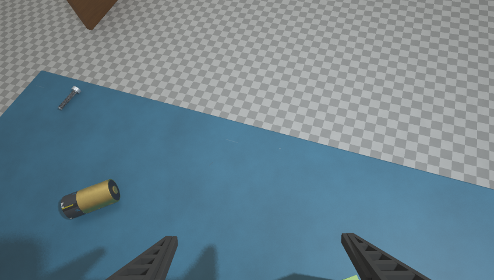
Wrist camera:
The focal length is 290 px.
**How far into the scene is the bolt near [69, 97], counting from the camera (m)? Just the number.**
0.390

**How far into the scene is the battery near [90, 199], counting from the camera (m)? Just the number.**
0.294

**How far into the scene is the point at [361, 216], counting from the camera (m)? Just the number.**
0.281

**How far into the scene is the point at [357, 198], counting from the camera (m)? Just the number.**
0.290

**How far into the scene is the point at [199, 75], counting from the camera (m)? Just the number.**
1.463

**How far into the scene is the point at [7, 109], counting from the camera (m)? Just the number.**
0.401

